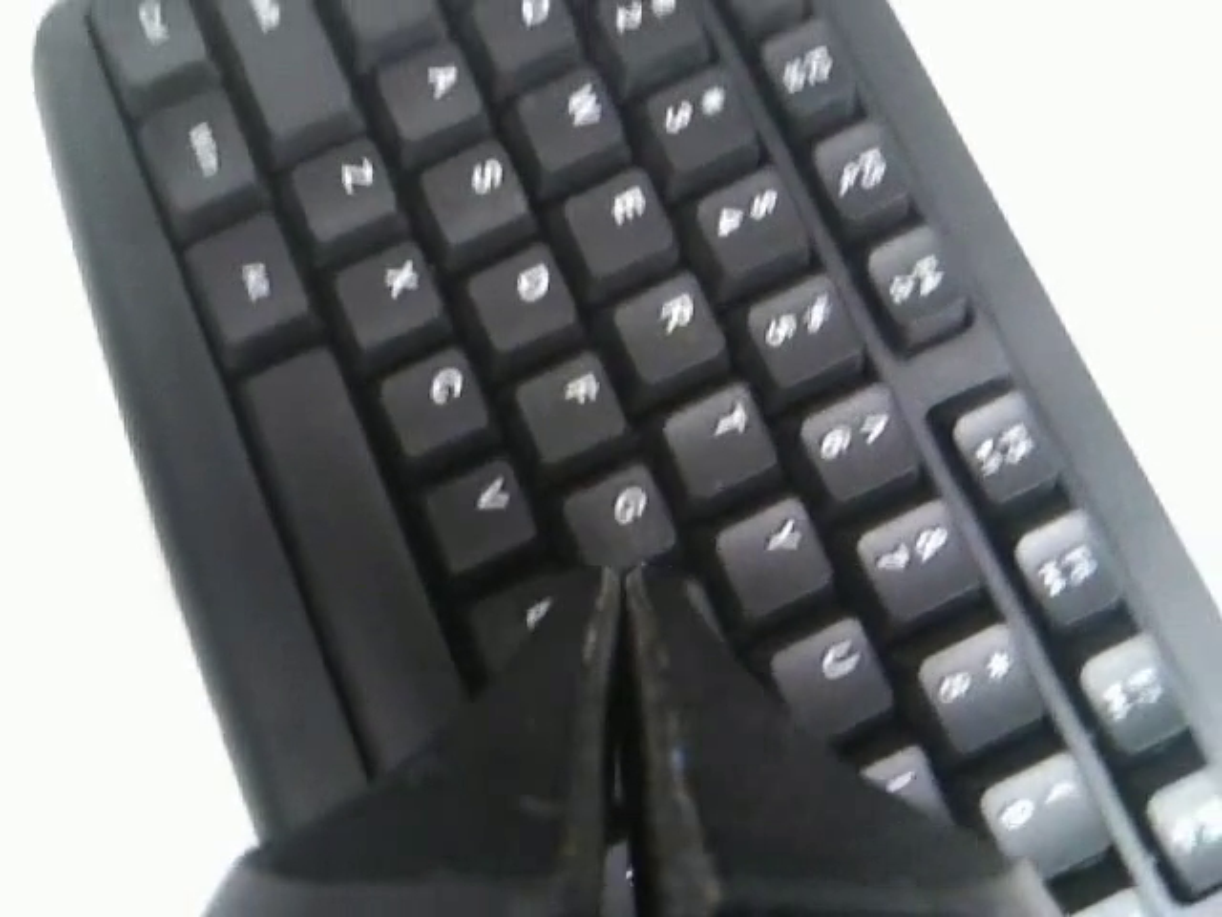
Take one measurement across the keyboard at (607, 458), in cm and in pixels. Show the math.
Real span: about 15.5 cm
Edge pixels: (138, 458), (1133, 458)
Span in pixels = 1133 - 138 = 995 px
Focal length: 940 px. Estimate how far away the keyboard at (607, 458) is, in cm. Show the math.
Depth = focal length * real span / span in pixels = 940 * 15.5 / 995 = 14.6 cm
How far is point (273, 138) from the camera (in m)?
0.15
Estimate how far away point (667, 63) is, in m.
0.15
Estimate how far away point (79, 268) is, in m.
0.16
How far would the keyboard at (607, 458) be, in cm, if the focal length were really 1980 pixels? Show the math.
Depth = focal length * real span / span in pixels = 1980 * 15.5 / 995 = 30.8 cm
